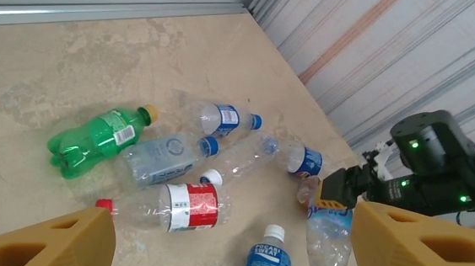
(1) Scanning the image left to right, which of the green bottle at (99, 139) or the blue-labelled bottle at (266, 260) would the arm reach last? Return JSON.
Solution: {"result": "the blue-labelled bottle"}
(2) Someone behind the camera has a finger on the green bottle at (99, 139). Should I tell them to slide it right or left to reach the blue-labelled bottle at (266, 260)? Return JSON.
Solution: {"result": "right"}
